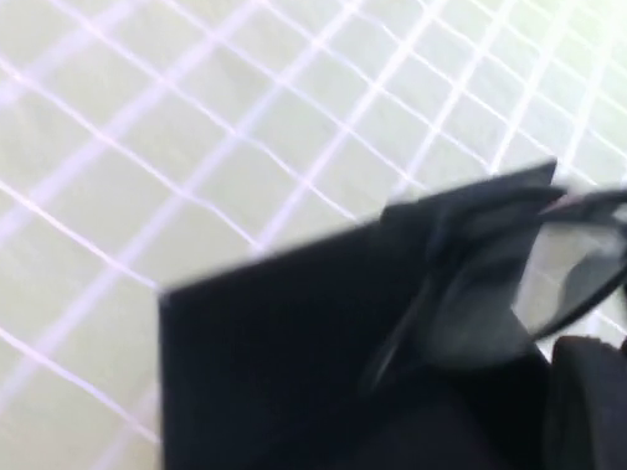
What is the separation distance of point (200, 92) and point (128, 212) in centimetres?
8.5

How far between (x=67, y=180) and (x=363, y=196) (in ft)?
0.438

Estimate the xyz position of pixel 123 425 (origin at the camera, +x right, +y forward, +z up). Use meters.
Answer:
(-0.064, 0.253, -0.064)

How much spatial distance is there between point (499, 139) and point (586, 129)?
0.258 ft

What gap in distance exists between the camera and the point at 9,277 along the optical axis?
266mm

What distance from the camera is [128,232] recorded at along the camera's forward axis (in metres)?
0.294

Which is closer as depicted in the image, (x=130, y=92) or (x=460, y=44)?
(x=130, y=92)

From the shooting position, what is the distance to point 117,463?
24.7 cm

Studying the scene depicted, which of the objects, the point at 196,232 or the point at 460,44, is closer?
the point at 196,232

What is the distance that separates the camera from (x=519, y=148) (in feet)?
1.425

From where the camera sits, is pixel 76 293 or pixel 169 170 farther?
pixel 169 170

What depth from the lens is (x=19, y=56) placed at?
335 mm

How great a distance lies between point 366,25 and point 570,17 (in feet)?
0.612

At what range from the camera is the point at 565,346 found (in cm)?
10.8

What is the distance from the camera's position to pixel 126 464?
248 mm

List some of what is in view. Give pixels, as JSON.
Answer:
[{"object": "black case", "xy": [303, 360]}, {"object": "glasses", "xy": [565, 268]}]

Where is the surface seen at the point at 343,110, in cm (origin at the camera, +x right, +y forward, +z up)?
(1.6, 39.0, 6.5)

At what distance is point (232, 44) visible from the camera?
38.8 centimetres
